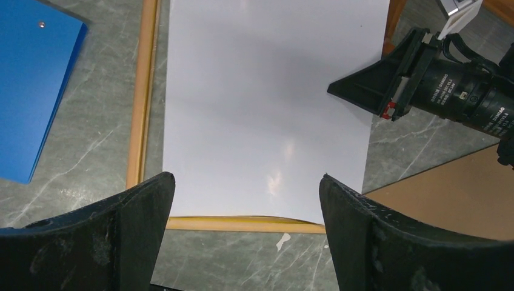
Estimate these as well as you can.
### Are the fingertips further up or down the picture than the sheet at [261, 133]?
down

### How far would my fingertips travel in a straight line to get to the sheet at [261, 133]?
26.8 centimetres

